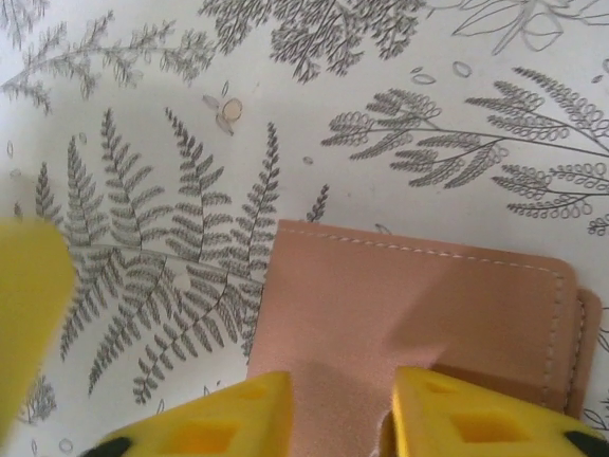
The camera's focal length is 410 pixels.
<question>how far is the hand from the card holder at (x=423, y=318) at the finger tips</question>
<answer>2.4 cm</answer>
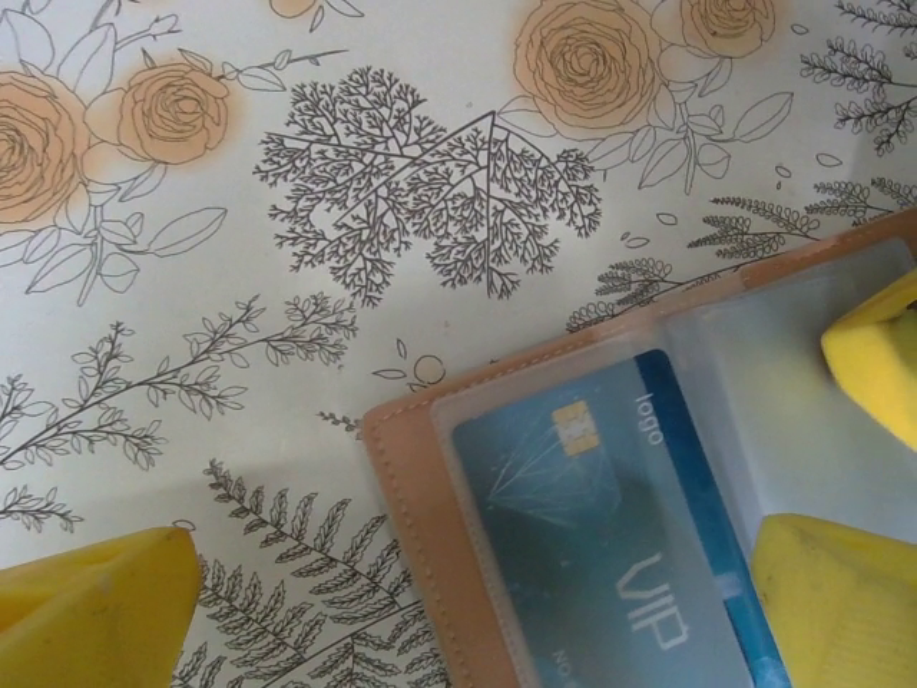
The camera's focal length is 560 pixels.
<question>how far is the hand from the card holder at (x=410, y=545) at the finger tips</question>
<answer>4.3 cm</answer>
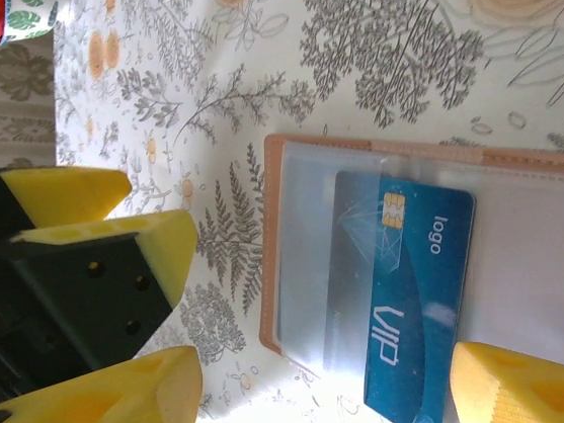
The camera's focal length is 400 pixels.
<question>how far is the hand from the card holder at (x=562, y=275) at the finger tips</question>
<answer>6.9 cm</answer>
